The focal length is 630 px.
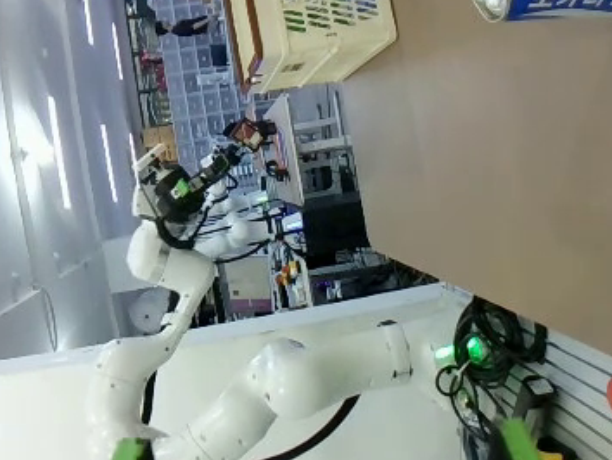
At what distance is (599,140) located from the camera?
0.515m

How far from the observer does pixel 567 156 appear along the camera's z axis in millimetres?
580

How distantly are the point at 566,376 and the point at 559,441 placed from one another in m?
0.110

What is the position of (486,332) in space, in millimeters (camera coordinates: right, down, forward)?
(279, 156, 932)

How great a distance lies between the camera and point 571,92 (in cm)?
54.4

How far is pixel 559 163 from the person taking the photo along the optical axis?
0.600 meters

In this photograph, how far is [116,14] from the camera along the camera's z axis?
505.9 cm

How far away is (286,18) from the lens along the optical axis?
811mm

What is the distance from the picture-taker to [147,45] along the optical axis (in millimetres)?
5018

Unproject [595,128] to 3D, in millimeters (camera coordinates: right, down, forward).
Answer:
(258, -90, 516)

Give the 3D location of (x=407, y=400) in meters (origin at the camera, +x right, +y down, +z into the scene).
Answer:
(0.214, 0.353, 1.269)

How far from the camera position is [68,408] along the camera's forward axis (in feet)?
4.141

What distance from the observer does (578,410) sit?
74.8 cm
